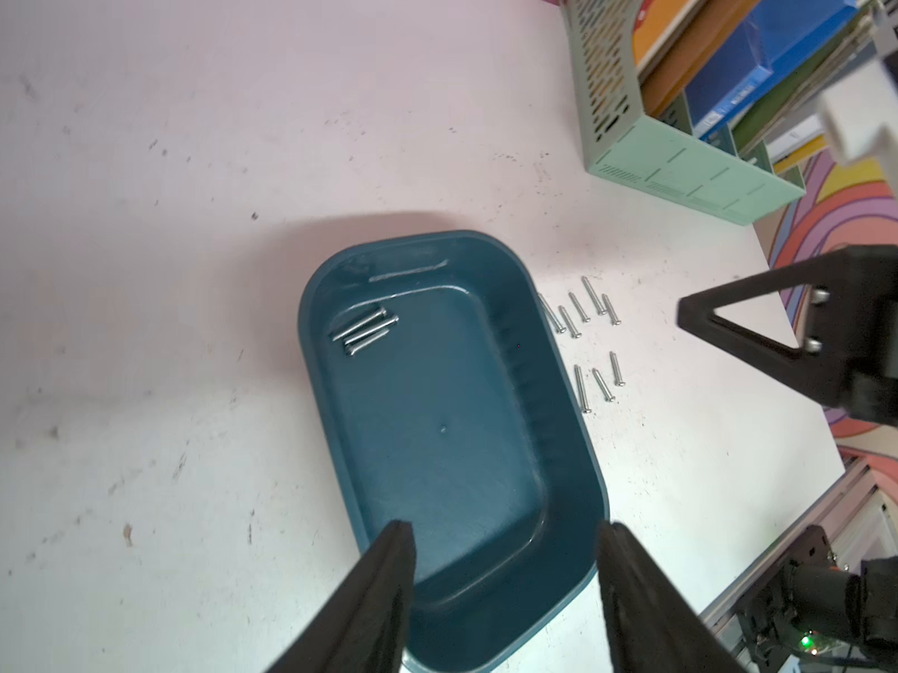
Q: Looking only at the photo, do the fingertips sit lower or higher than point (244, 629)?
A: Higher.
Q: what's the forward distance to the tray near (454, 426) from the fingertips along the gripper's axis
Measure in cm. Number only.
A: 17.0
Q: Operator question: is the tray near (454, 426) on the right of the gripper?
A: Nope.
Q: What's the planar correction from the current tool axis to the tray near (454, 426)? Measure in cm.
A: 3.7 to the left, then 10.9 down
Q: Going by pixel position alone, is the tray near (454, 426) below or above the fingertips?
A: Above.
